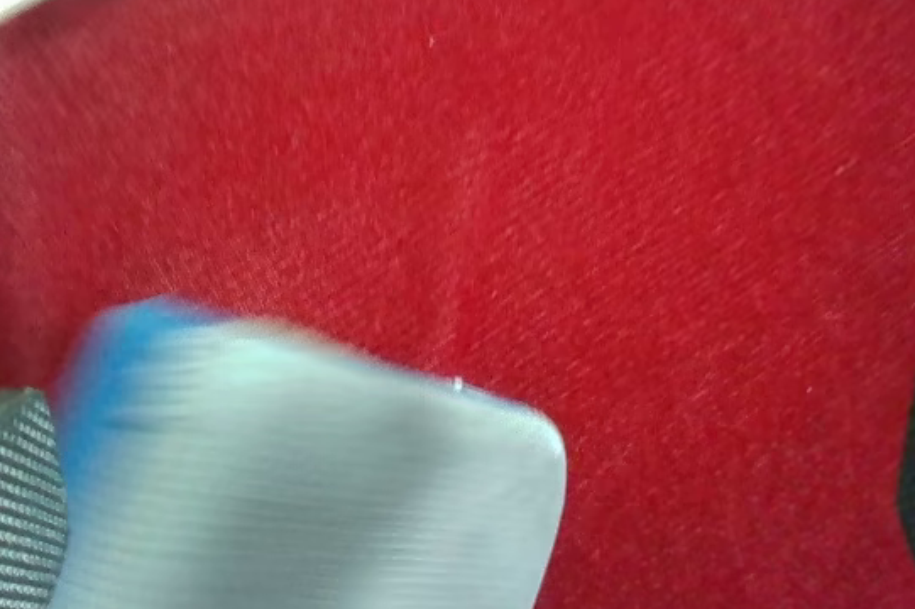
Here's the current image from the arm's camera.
Input: Lateral shift needed to align the end effector with the felt? Report lengths in cm. Round it. Don't use digits.
Output: Three centimetres right
Input: How much does the wrist need to advance for the fingertips to be even with the felt? Report lengths in cm. Round it. Don't use digits.
Output: Thirteen centimetres
